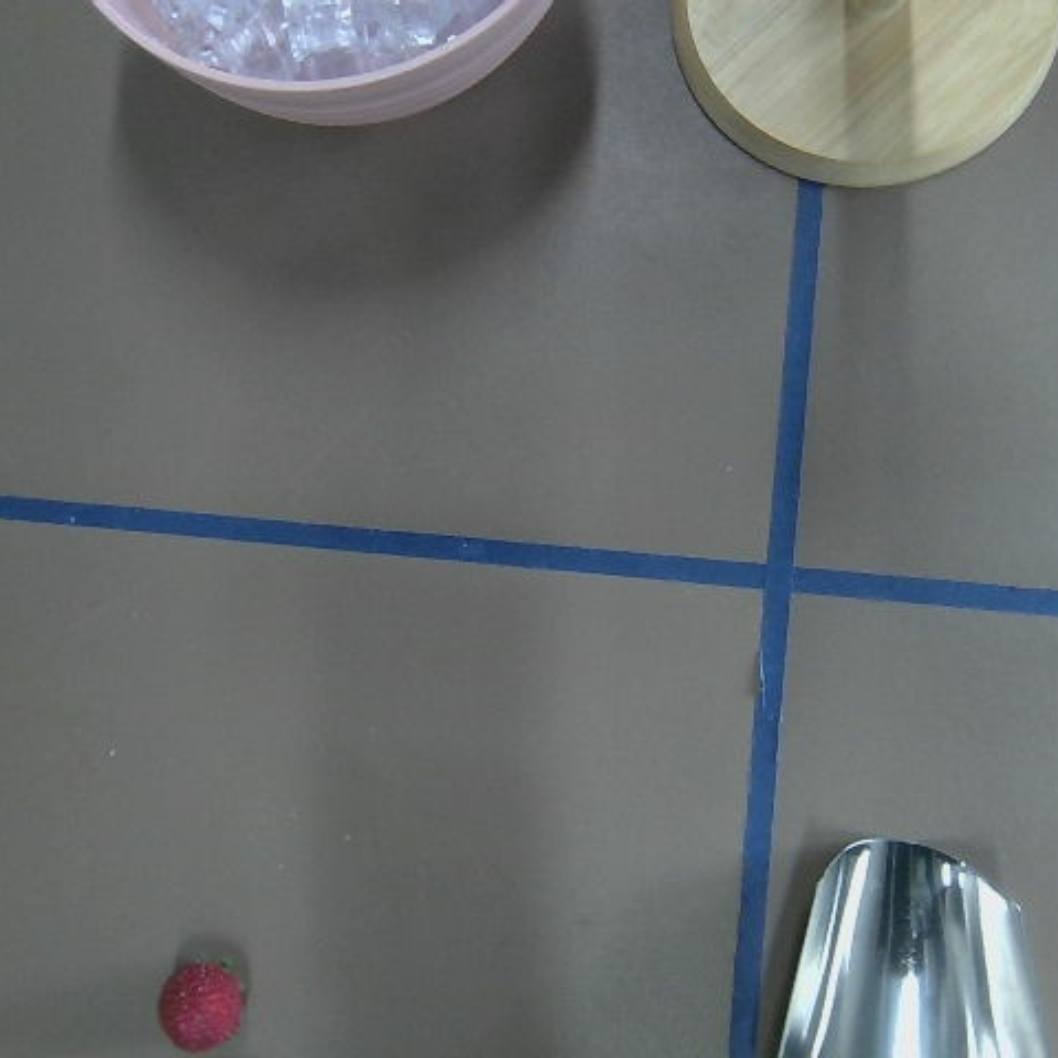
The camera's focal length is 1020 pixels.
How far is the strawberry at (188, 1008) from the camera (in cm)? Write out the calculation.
Real span ≈ 3.1 cm
Edges: (159, 1008), (243, 1008)
Span in the image = 243 - 159 = 84 px
Distance = focal length * real span / span in the image = 1020 * 3.1 / 84 = 37.6 cm
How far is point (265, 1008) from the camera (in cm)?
40.0
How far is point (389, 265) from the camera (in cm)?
41.9
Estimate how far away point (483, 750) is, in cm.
40.0
